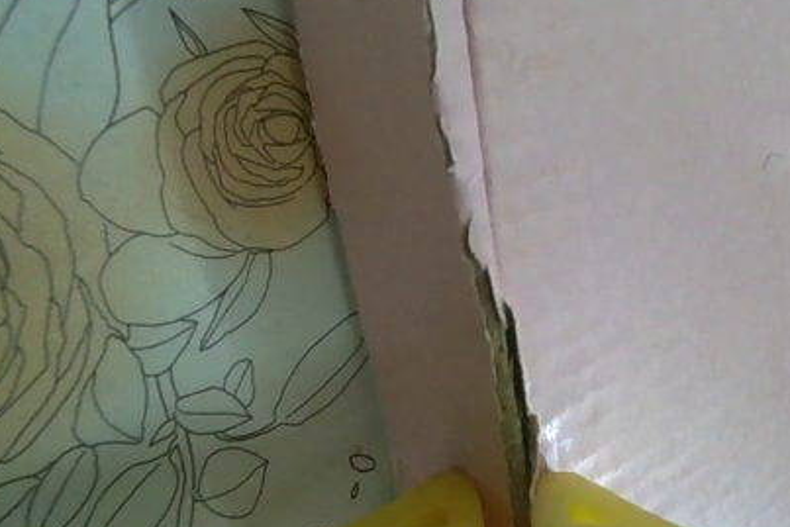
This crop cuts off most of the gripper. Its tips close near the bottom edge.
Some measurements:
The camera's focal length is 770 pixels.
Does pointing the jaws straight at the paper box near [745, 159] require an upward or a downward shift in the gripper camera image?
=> up
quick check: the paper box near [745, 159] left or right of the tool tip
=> right
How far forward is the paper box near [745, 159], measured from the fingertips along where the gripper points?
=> ~1.6 in
